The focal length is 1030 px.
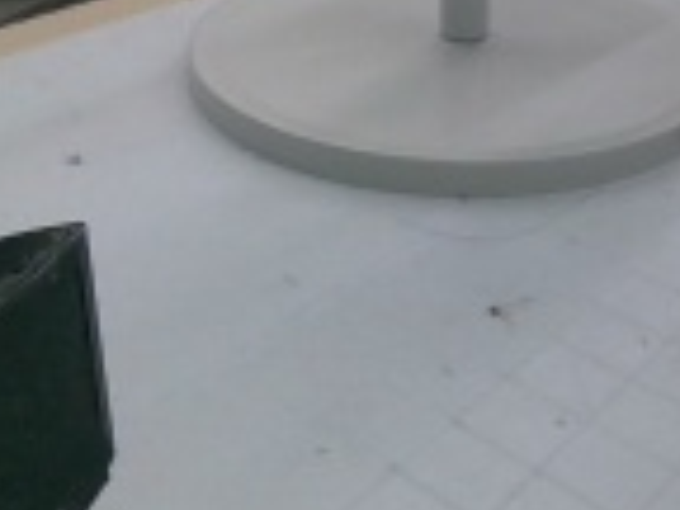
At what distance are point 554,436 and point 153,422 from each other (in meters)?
0.092

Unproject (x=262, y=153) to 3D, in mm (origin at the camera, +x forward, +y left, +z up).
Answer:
(344, 24, 34)

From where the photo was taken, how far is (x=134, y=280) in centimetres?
29.0

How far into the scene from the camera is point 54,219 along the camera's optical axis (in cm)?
31.8

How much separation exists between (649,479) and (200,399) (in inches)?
4.12

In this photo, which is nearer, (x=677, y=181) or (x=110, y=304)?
(x=110, y=304)

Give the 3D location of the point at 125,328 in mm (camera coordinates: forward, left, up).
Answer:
(273, 53, -18)

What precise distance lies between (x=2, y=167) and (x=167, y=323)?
0.106 meters

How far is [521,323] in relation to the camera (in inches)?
10.43

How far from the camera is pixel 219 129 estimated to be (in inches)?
14.22

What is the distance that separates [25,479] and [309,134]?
256 millimetres

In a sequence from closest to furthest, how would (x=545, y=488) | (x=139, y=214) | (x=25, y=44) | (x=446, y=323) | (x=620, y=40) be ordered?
(x=545, y=488)
(x=446, y=323)
(x=139, y=214)
(x=620, y=40)
(x=25, y=44)

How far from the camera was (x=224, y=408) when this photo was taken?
246 mm

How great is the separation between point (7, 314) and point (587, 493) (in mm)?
165

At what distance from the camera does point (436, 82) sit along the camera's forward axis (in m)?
0.361

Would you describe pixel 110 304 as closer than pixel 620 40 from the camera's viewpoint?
Yes

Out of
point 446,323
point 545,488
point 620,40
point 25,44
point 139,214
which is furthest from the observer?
point 25,44

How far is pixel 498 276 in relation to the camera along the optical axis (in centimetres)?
28.4

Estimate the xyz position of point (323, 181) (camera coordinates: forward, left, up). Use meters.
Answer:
(0.330, 0.004, 0.023)

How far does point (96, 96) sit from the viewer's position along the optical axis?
1.272 ft

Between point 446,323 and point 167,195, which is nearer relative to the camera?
point 446,323

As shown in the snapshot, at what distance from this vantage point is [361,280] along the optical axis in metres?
0.284
